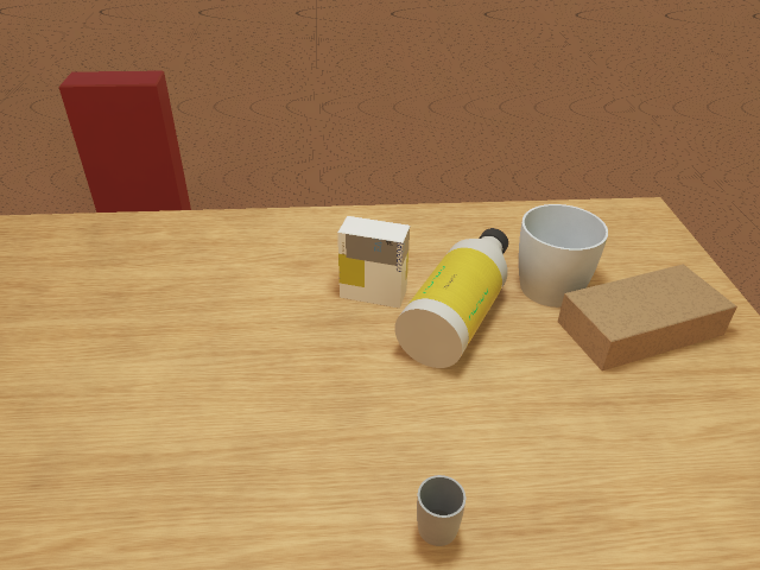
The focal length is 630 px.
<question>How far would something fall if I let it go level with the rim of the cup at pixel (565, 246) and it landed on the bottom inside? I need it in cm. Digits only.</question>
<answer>7.1</answer>
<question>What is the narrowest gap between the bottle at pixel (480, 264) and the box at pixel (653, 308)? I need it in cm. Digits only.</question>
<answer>5.6</answer>
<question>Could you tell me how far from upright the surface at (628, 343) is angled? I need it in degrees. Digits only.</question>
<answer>1</answer>
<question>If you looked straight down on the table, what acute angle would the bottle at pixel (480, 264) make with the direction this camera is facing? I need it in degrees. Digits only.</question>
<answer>27</answer>
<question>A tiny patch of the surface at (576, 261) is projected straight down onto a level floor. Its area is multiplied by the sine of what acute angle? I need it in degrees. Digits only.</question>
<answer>2</answer>
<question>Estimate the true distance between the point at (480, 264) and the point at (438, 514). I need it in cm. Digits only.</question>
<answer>22.9</answer>
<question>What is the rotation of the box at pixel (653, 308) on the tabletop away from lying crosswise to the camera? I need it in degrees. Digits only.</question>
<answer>21</answer>
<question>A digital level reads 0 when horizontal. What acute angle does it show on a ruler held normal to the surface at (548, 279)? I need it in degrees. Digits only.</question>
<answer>7</answer>
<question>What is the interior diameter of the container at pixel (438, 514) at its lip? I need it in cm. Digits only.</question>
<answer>2.8</answer>
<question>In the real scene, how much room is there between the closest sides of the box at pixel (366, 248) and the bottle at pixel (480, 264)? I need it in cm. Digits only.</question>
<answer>2.2</answer>
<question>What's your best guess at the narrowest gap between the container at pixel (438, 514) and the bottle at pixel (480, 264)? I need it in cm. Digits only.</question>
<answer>12.8</answer>
